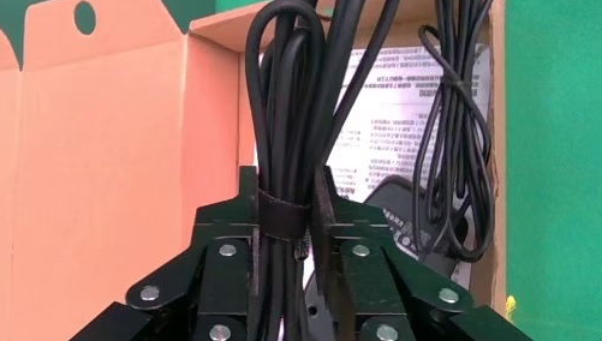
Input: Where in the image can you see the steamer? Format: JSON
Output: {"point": null}
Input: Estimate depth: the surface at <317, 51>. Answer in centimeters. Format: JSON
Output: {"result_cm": 14.6}
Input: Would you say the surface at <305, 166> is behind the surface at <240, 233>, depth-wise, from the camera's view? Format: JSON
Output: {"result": true}
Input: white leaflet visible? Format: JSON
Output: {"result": true}
